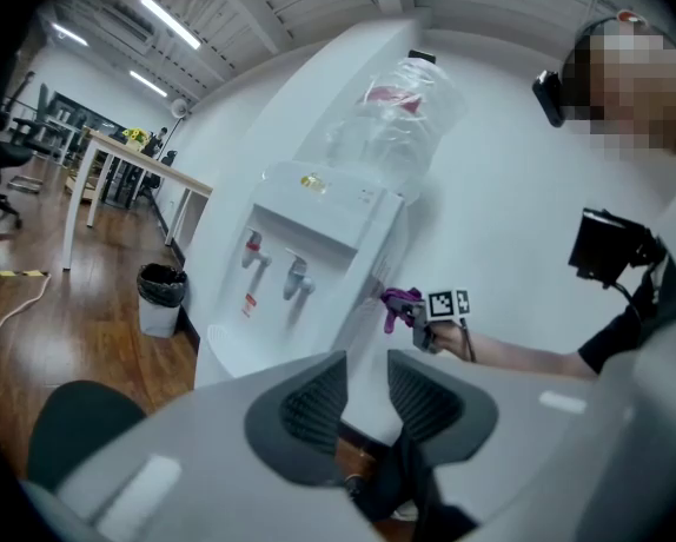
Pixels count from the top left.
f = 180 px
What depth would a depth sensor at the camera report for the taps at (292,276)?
245 millimeters.

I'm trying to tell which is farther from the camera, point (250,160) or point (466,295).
Point (250,160).

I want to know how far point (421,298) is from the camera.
417 millimeters.

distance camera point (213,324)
352 millimeters.

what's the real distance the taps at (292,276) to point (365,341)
473 millimeters.

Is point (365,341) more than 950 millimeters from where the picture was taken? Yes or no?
No.

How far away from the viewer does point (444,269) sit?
529 millimeters.

